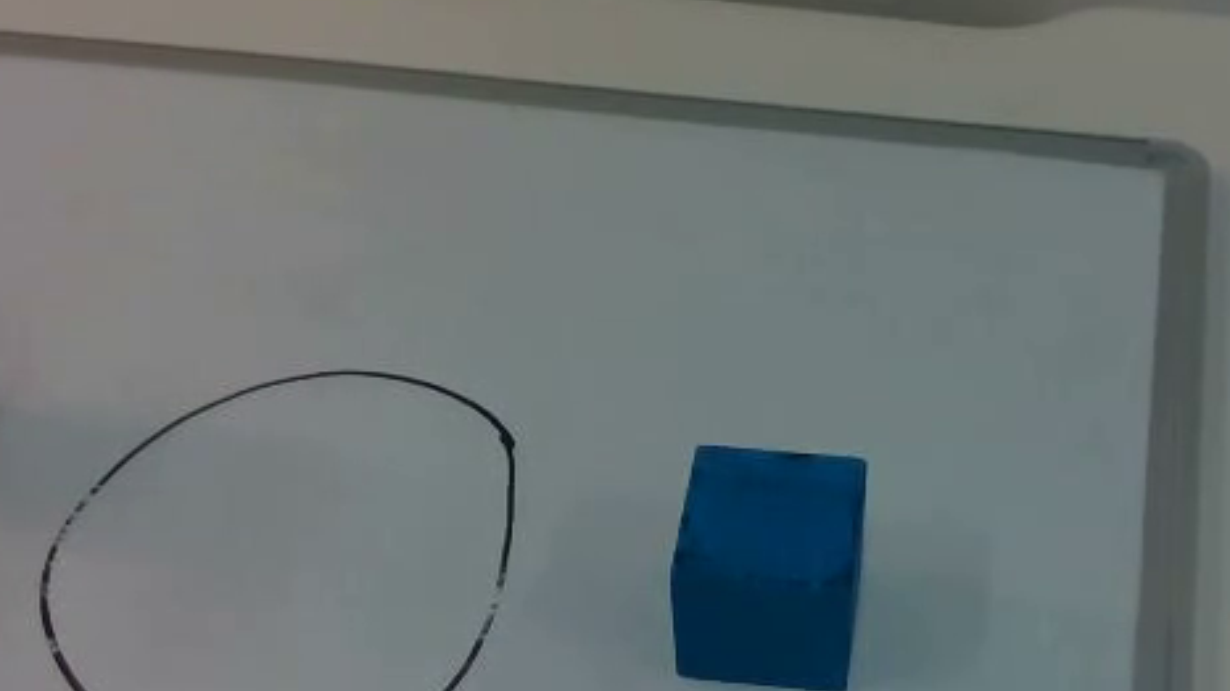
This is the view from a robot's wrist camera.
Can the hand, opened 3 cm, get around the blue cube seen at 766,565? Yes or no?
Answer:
No.
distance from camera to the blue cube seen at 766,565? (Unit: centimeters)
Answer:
43.4 cm.
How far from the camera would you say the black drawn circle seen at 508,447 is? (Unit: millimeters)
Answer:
537 mm.
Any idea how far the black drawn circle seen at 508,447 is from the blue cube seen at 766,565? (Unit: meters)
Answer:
0.142 m.
